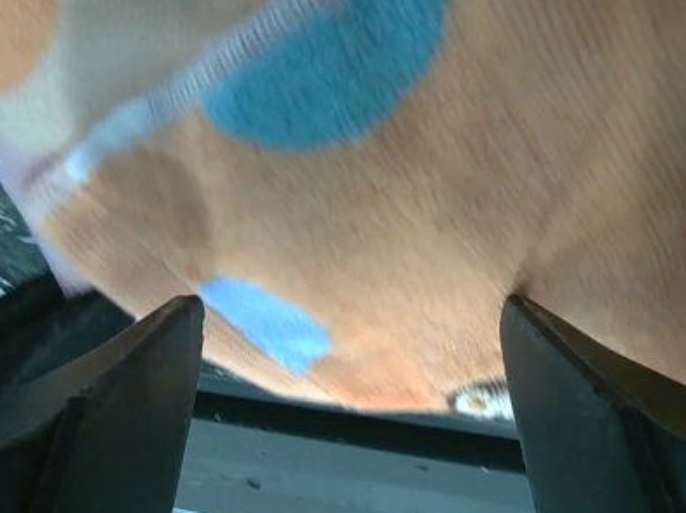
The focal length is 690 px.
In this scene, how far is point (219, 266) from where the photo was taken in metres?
0.151

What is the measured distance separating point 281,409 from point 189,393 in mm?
135

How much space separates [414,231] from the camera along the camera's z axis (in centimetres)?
13.5

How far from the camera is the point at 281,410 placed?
0.271m

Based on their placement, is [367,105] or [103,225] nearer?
[367,105]

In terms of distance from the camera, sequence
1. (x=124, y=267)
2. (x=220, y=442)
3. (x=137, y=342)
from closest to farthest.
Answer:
(x=137, y=342)
(x=124, y=267)
(x=220, y=442)

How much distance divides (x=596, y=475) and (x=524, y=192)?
54 mm

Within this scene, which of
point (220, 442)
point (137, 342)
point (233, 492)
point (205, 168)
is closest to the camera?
point (137, 342)

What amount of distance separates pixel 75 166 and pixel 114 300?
40 millimetres

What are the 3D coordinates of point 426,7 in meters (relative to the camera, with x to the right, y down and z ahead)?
(0.013, -0.040, 0.107)

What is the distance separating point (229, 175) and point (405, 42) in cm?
4.4

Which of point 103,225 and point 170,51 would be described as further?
point 103,225

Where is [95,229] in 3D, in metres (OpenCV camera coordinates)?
(-0.053, -0.006, 0.147)

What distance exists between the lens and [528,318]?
0.129m

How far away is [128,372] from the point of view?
0.339 ft

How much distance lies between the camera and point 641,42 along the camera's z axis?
0.105 m

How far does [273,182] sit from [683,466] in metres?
0.088

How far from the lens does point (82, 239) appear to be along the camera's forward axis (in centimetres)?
14.9

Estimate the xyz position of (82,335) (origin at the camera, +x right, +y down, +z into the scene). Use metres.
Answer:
(-0.063, 0.019, 0.168)

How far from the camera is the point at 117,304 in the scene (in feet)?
0.550

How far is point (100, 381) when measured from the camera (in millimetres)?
97

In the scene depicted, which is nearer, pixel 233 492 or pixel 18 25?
pixel 18 25

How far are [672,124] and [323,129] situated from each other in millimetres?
60
